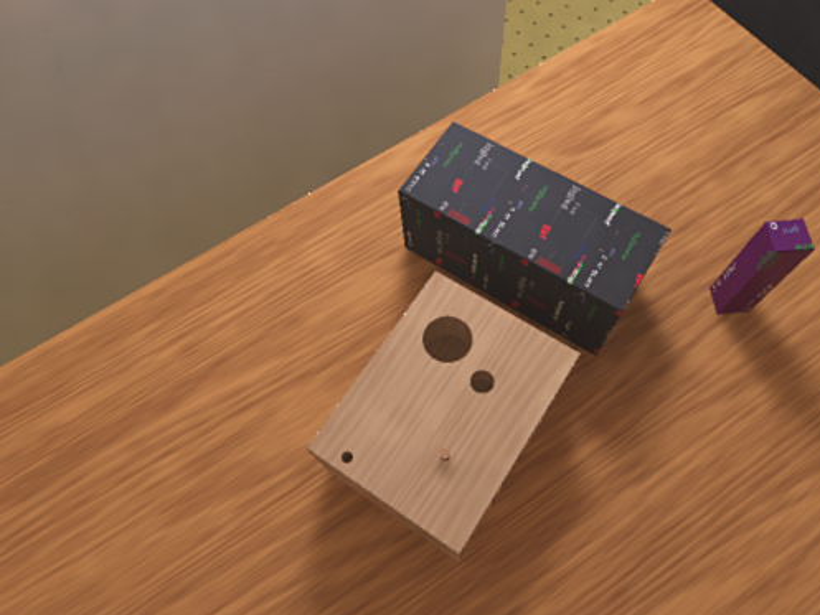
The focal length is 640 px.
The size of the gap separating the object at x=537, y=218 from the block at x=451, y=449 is 3.6 centimetres.
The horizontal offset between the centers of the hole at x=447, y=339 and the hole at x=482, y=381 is 3.5 centimetres.
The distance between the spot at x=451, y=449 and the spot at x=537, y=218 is 16.5 centimetres.
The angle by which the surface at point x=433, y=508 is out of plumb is 90 deg.
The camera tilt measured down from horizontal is 65 deg.
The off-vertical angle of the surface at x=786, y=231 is 90 deg.
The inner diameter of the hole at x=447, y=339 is 3.2 centimetres.
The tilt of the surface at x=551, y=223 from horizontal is 0 deg.
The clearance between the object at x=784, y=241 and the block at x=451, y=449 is 13.4 centimetres.
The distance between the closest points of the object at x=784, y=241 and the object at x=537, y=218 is 5.3 centimetres.
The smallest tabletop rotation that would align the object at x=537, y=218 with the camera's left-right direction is 34 deg.
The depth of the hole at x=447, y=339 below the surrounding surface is 3.4 centimetres.
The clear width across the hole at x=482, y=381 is 1.5 centimetres.
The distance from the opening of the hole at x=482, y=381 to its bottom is 1.8 centimetres.
